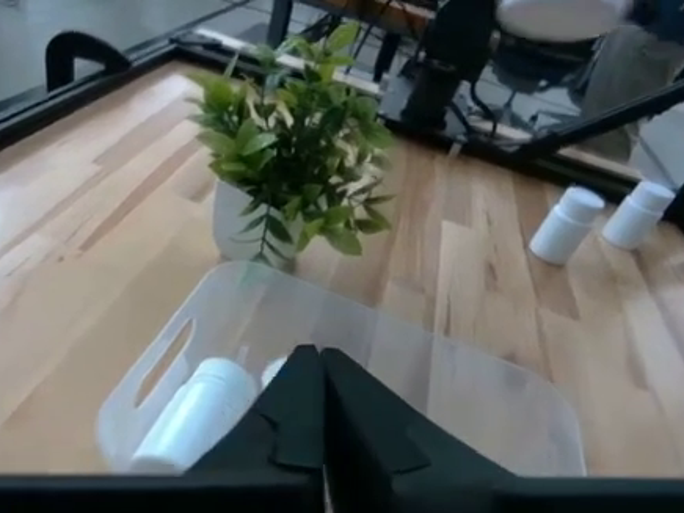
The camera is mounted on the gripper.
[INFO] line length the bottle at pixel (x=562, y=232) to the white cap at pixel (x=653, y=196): 0.143 m.
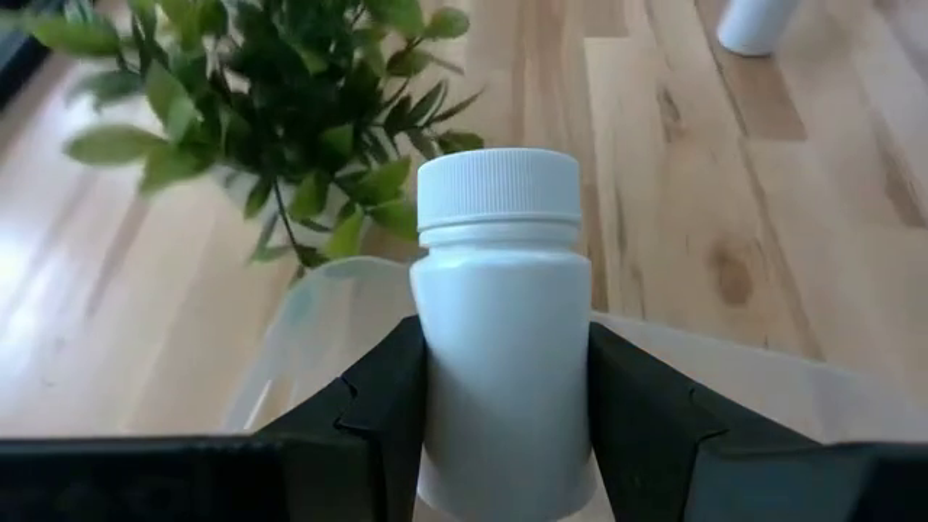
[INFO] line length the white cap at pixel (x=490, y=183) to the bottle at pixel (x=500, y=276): 0.018 m.
